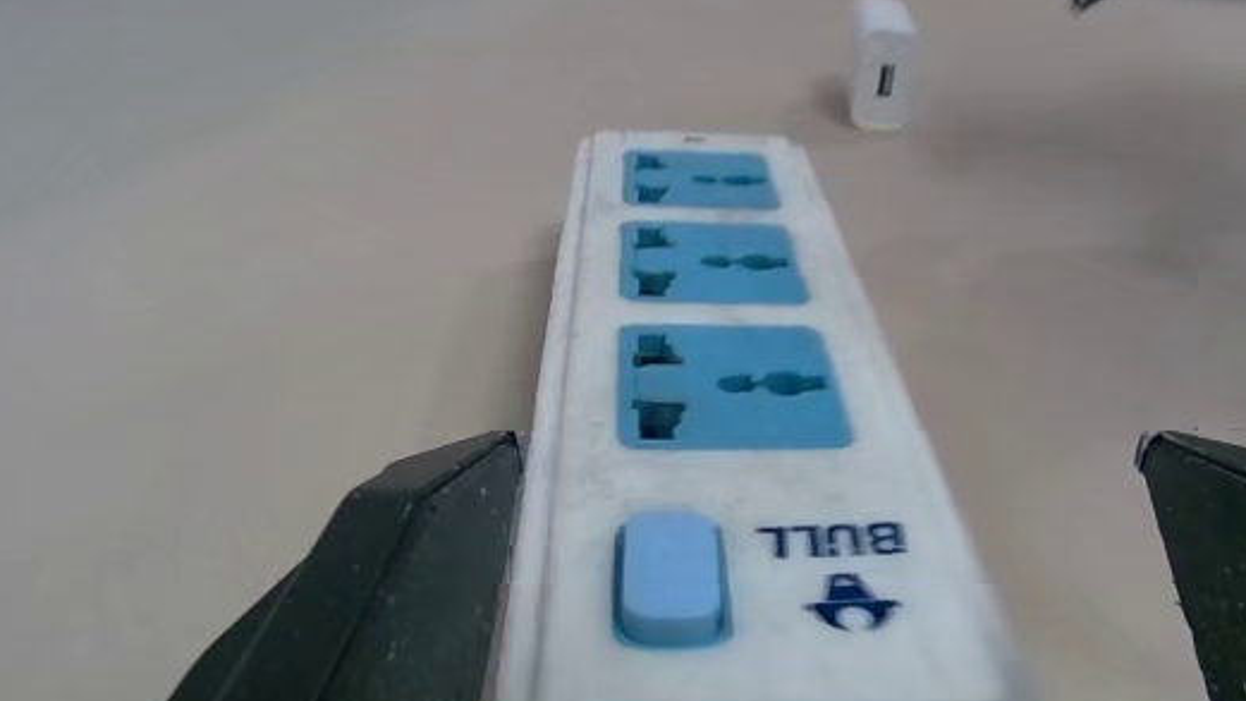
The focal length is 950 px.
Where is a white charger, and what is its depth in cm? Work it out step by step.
Position in the image: (886, 27)
Opposite edges: (856, 61), (913, 65)
Apparent size = sqrt((913 - 856)^2 + (65 - 61)^2) = 57 px
Real size: about 2.0 cm
Depth = focal length * real size / apparent size = 950 * 2.0 / 57 = 33.3 cm
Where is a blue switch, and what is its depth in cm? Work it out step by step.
Position in the image: (673, 582)
Opposite edges: (615, 578), (725, 578)
Apparent size = 725 - 615 = 110 px
Real size: about 1.2 cm
Depth = focal length * real size / apparent size = 950 * 1.2 / 110 = 10.4 cm
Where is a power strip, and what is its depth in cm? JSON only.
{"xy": [756, 654], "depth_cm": 10.2}
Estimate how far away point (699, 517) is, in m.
0.12
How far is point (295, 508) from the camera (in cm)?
15.5
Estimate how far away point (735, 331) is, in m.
0.16
